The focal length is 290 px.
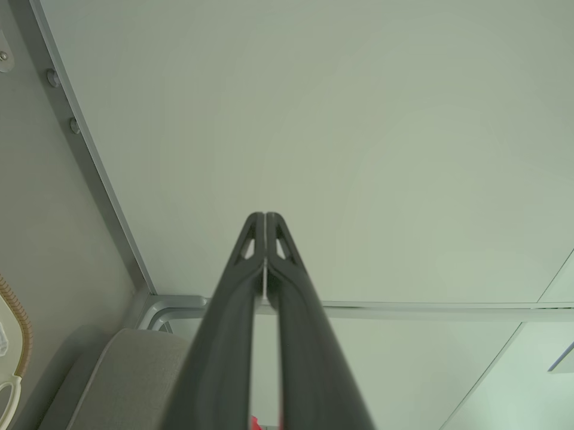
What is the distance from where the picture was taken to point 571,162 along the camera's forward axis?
0.593 meters

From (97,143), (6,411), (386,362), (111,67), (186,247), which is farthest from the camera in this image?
(386,362)

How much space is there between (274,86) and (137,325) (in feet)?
2.567

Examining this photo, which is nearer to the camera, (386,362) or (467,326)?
(467,326)

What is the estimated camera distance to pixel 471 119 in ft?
1.803

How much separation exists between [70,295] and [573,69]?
42.26 inches

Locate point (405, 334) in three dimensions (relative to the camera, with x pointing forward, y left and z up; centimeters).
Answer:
(97.2, -37.7, -38.0)

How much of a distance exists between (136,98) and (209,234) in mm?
363

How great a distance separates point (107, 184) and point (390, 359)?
1.061 meters

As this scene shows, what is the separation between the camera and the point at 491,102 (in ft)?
1.737

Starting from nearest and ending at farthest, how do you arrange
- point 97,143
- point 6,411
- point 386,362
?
point 6,411
point 97,143
point 386,362

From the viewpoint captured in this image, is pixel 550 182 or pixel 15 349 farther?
pixel 550 182

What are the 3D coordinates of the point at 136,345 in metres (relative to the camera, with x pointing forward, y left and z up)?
(0.610, 0.328, -0.286)

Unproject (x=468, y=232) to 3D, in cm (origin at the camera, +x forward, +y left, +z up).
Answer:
(71.5, -42.2, -4.0)

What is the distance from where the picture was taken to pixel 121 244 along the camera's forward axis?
2.710ft

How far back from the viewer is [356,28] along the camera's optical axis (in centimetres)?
46.7

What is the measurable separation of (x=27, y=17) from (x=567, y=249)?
4.225 ft

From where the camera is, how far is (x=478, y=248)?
74.7cm

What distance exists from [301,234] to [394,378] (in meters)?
0.780

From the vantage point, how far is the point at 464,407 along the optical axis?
1.269 m

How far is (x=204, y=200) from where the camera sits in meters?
0.683

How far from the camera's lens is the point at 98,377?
1.788ft
